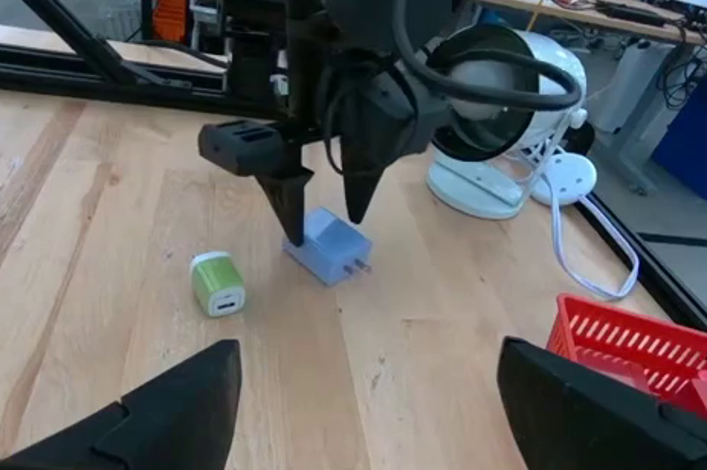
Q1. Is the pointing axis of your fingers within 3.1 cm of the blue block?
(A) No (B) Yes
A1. A

